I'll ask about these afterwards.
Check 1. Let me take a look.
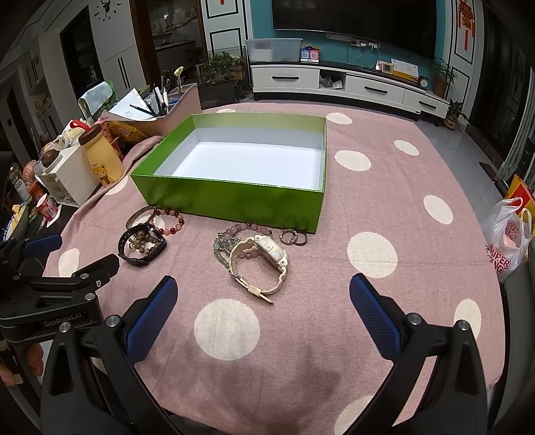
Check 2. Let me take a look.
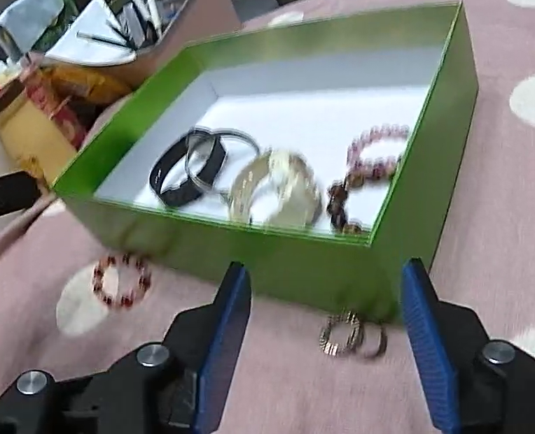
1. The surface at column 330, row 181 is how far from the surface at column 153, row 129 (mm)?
192
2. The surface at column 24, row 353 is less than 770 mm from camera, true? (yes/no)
yes
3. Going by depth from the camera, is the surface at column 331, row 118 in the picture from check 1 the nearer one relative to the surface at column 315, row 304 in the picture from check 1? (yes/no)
no
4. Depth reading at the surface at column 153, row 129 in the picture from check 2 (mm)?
394
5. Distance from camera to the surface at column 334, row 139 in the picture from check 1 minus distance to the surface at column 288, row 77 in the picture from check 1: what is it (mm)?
-1098
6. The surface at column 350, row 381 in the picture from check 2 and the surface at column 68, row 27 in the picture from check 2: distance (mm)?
751
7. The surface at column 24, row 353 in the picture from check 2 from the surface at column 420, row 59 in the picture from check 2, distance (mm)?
406
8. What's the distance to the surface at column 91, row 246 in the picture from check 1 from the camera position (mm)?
270
